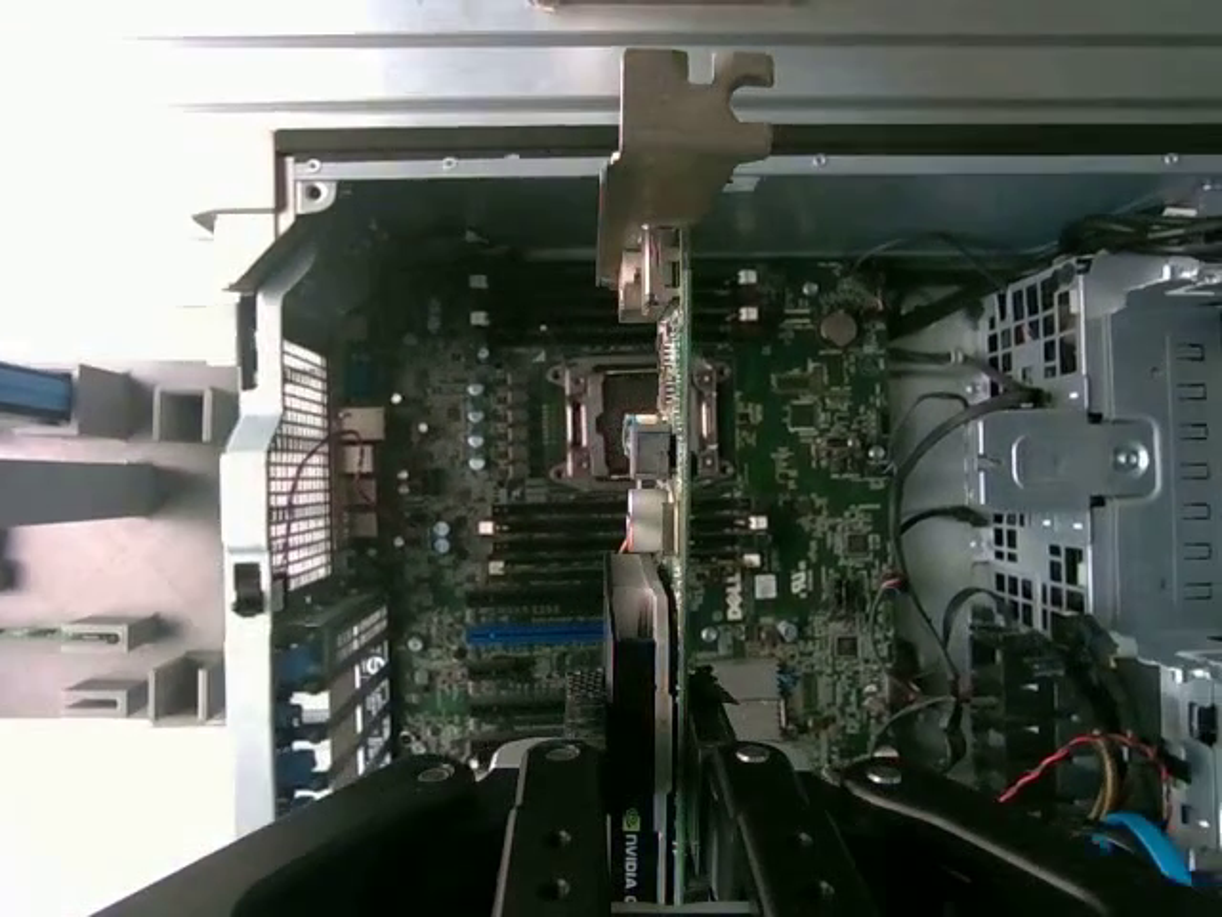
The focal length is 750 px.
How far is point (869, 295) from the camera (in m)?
0.430
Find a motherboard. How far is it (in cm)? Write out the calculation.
Location: (510, 377)
Endpoints: (381, 510), (883, 507)
Apparent size = sqrt((883 - 381)^2 + (510 - 507)^2) = 502 px
Actual size ≈ 28.3 cm
Depth = focal length * actual size / apparent size = 750 * 28.3 / 502 = 42.3 cm
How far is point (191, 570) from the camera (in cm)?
43.2
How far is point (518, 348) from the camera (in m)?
0.424
